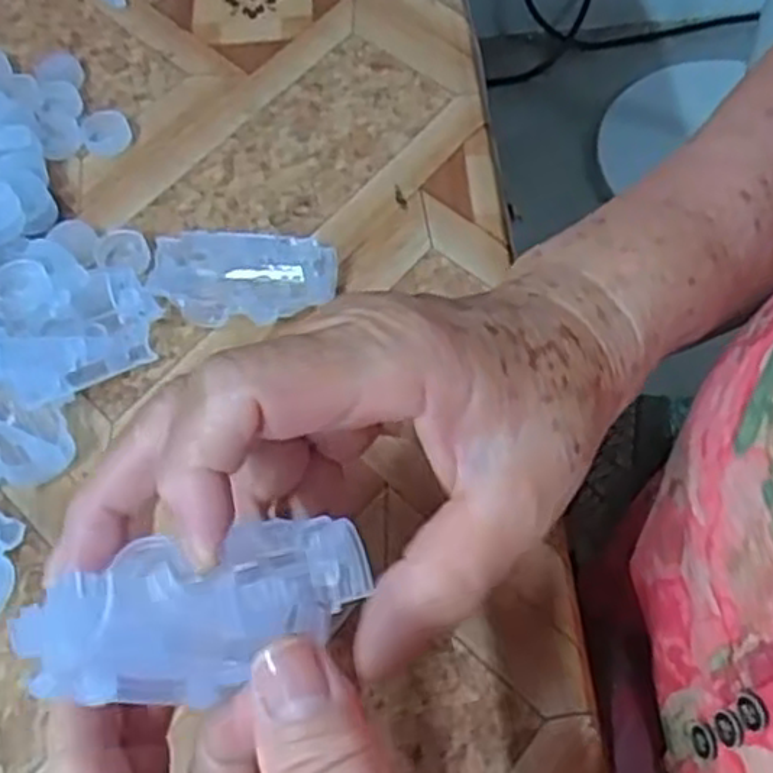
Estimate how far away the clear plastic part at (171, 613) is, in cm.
20.8
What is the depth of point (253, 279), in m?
0.36
